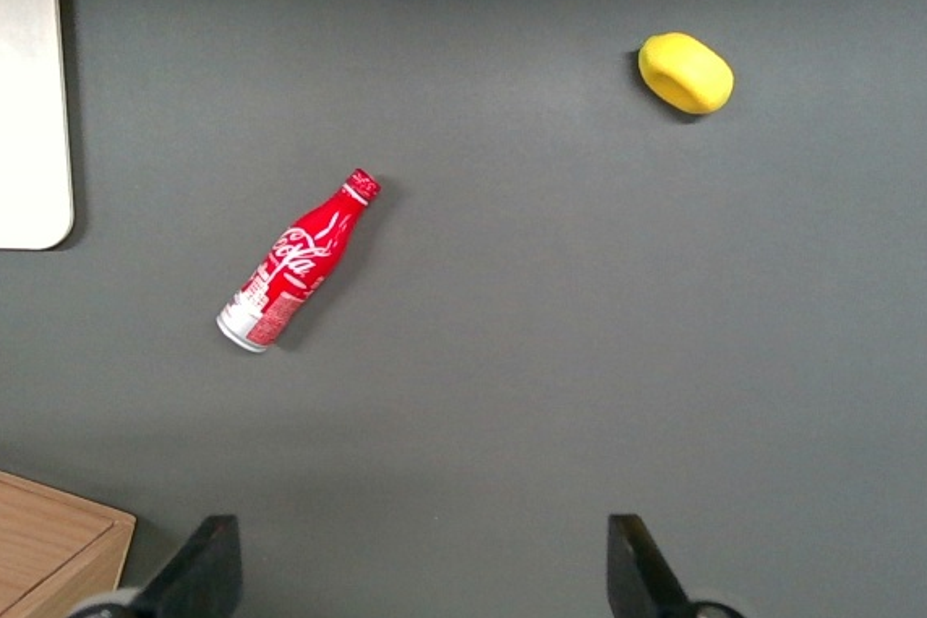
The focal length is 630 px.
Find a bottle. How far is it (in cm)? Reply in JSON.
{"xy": [307, 253], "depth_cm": 53.7}
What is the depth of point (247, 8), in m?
0.560
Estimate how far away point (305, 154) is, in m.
0.577
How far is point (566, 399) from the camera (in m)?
0.606
